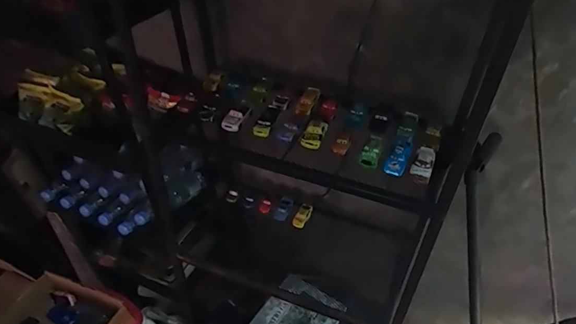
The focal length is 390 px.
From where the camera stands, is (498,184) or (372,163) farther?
(498,184)

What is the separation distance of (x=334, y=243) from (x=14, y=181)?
871mm

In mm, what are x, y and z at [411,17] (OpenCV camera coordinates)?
(229, -266, 696)

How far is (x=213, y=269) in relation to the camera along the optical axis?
3.404 feet

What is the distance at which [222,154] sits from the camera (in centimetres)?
104.7

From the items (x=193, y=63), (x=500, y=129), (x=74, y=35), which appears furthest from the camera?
(x=193, y=63)

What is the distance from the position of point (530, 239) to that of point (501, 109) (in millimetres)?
410

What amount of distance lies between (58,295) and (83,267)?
304 mm

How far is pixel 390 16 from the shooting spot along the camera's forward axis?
2.328 ft

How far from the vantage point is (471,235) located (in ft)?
2.482

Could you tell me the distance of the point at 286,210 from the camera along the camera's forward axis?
1101mm

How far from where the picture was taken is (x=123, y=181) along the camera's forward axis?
1081 millimetres

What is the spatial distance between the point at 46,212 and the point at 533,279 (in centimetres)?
141.4

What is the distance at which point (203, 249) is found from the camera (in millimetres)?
1376

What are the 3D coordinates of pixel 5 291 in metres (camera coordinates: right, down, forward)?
(-0.977, 0.454, 1.434)

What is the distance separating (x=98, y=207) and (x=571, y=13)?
3.738 feet

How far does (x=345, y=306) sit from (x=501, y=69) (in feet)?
3.314

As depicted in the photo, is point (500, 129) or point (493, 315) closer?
point (500, 129)

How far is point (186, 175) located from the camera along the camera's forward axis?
111.6 cm

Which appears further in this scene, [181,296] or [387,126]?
[181,296]

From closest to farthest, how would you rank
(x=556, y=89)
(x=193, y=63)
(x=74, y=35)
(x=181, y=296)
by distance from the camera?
(x=556, y=89) < (x=74, y=35) < (x=193, y=63) < (x=181, y=296)

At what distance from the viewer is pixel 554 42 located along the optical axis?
617mm

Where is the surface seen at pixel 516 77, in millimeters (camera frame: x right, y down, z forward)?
(432, -160, 693)
